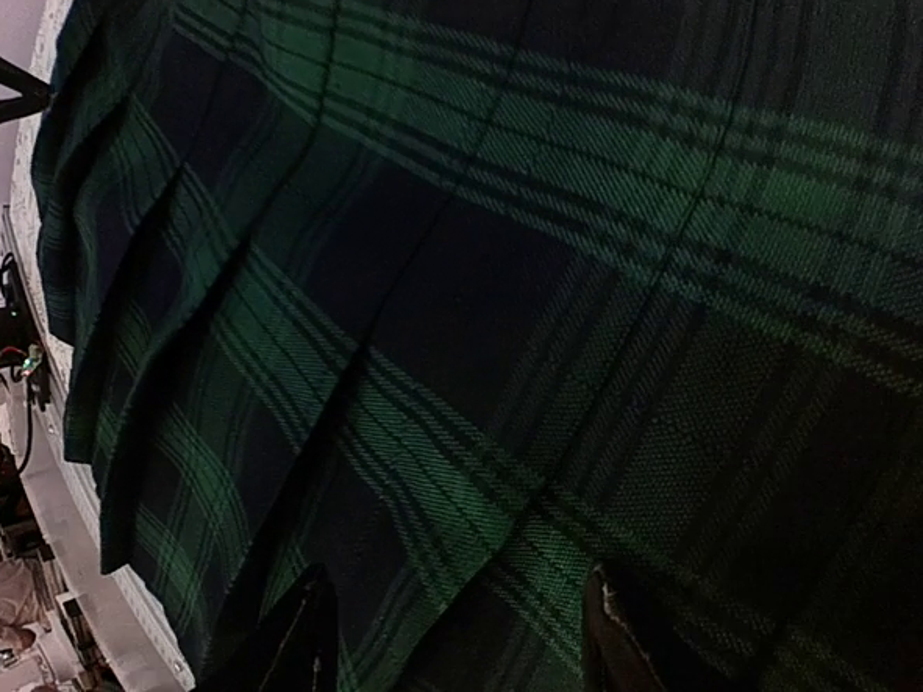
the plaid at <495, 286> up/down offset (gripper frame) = 4.3 cm up
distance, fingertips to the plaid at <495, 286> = 6.3 cm
